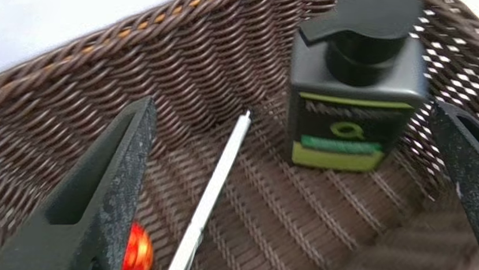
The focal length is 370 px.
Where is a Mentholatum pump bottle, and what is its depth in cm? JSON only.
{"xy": [359, 84], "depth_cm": 16.2}
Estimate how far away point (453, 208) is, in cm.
21.4
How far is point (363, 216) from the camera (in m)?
0.245
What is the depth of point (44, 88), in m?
0.188
